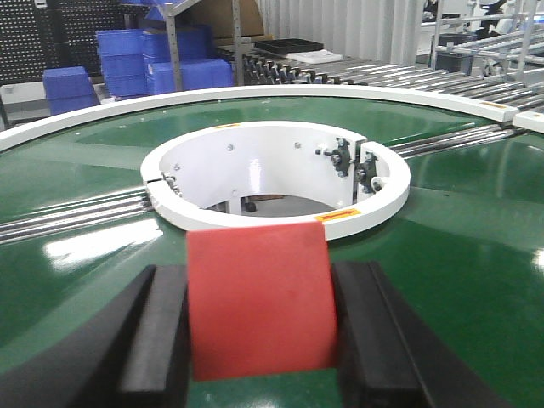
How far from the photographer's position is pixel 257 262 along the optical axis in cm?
10.7

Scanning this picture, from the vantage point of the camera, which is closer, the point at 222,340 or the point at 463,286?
the point at 222,340

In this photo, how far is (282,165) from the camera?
1.267 metres

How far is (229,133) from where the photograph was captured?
1.226 meters

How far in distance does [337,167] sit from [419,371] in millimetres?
1060

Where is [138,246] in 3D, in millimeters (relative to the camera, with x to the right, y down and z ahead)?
(-216, 104, 730)

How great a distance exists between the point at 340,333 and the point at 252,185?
1.199 meters

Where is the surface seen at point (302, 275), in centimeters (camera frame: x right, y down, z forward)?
(1.0, 2.3, 10.7)

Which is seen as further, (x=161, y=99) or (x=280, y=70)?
(x=280, y=70)

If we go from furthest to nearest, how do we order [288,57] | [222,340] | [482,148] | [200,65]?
[288,57], [200,65], [482,148], [222,340]

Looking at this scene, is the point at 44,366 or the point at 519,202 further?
the point at 519,202

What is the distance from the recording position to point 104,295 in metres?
0.613

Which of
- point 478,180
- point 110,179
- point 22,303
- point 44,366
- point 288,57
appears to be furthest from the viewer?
point 288,57

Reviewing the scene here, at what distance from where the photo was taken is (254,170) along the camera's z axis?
128.1cm

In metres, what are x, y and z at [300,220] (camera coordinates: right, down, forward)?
(0.065, 0.059, 0.722)

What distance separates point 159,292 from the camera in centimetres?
10.6

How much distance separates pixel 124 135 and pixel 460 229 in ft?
3.308

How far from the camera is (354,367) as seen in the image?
0.086 meters

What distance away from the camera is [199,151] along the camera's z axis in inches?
46.43

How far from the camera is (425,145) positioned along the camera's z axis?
44.57 inches

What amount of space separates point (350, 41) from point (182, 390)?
10.254ft

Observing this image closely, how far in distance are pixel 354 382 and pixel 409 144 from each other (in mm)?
1135
